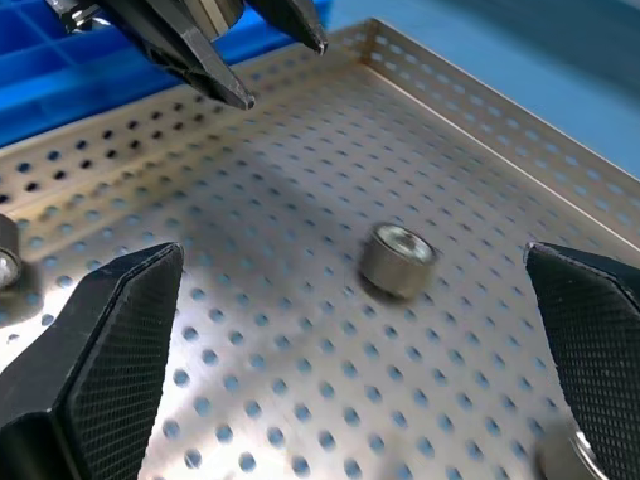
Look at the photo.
Q: Does the loose roller @ (x=394, y=258) surpass 7cm in width? Return a boolean.
A: false
